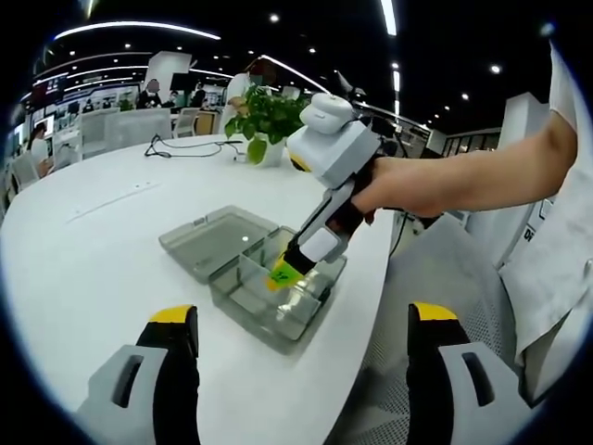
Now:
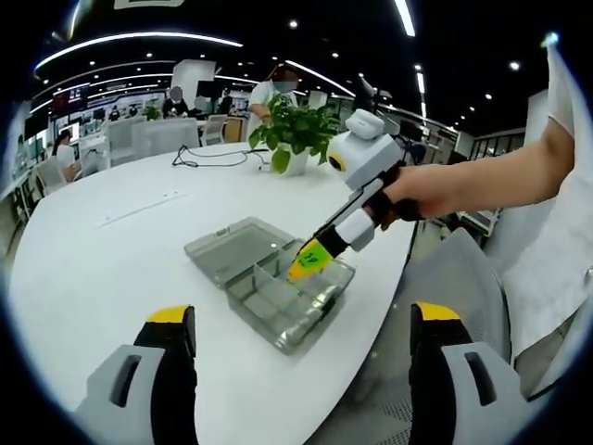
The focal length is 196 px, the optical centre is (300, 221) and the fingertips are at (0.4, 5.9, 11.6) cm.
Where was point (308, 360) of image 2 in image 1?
[306, 358]
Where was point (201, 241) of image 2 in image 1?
[177, 232]
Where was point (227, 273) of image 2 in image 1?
[209, 265]
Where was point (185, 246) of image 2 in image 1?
[160, 237]
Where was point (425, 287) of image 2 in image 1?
[415, 276]
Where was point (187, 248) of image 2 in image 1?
[162, 240]
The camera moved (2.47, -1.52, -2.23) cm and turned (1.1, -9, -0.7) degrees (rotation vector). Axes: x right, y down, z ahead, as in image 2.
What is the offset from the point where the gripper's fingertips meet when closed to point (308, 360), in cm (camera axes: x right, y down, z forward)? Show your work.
Same point in image 1: (306, 358)
Lens distortion: noticeable, but triangulation still works here
Without the rotation = (306, 358) rotated by (-1.1, 9, 0.7) degrees = (336, 366)
Shift in x = 336 - 308 = 28 px
Pixels from centre = 336 - 300 = 36 px
Depth = (focal length * move right - pixels from centre * move ahead) / shift = (196 * 2.47 - 36 * (-2.23)) / 28 = (484.12 - (-80.28)) / 28 = 564.4 / 28 = 20.2 cm
Right of the camera ≈ 0.9 cm
Down from the camera ≈ 17.6 cm
Offset = (right, down, depth) - fingertips = (0.9, 17.6, 20.2) - (0.4, 5.9, 11.6) = (0.5, 11.7, 8.6) cm
Would the fingertips close on that exact spot? no
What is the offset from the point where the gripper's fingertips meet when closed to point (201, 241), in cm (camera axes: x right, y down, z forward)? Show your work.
Same point in image 1: (177, 232)
Lens distortion: too large to triangulate
Depth by eye ≈ 30.3 cm
Right of the camera ≈ -17.0 cm
Down from the camera ≈ 3.5 cm
Offset = (right, down, depth) - fingertips = (-17.0, 3.5, 30.3) - (0.4, 5.9, 11.6) = (-17.4, -2.4, 18.7) cm
Would the fingertips close on that exact spot? no
